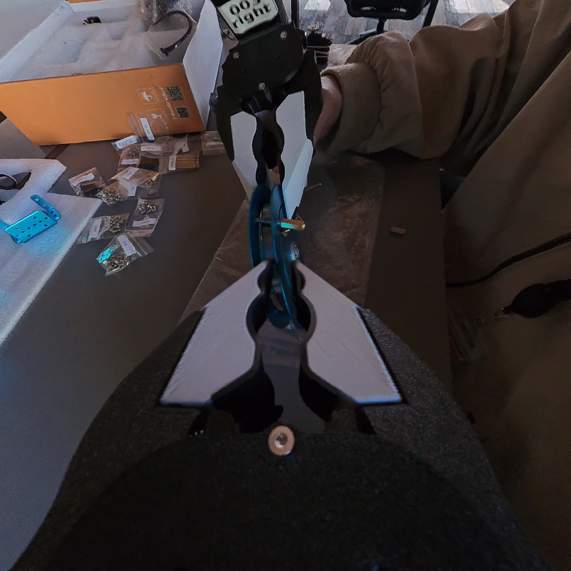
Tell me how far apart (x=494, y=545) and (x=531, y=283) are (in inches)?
10.37

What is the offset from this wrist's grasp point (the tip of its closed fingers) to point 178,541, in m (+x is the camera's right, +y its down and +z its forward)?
(-0.017, 0.056, -0.114)

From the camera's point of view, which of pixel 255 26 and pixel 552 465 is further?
pixel 255 26

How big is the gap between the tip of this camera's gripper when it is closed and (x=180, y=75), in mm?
347

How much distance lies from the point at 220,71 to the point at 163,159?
27.4 centimetres

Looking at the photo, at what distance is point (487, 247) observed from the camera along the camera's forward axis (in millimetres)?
268

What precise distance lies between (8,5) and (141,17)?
237 millimetres

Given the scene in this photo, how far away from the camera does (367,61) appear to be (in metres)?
0.28

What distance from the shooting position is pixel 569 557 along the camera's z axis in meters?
0.15

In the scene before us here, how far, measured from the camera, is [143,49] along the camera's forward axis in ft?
1.32

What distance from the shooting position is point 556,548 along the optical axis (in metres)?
0.16

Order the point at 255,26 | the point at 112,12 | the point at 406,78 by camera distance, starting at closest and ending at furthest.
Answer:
the point at 255,26 → the point at 406,78 → the point at 112,12

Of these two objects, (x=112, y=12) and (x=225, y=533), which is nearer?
(x=225, y=533)

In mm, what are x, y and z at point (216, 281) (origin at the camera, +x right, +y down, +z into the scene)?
(-77, -4, 266)

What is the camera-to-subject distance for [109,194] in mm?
332

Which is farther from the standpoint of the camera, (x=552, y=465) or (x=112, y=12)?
(x=112, y=12)

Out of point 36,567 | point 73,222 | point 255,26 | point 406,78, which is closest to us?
point 36,567

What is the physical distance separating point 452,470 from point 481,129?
426mm

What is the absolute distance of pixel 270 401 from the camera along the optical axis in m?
0.21

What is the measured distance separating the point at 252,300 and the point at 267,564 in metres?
0.07

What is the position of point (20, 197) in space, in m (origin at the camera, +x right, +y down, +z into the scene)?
(-0.344, -0.114, 0.310)

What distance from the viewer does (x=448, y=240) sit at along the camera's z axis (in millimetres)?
315

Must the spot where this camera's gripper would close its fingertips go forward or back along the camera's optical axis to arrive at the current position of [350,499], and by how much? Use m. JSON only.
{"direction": "back", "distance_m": 0.109}

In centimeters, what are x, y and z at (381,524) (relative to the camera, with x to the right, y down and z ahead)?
(1.6, 4.1, 4.1)

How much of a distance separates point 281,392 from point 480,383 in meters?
0.20

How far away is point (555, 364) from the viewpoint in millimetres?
184

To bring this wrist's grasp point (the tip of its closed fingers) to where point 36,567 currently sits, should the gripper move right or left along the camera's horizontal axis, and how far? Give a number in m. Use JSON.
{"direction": "left", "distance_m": 0.040}
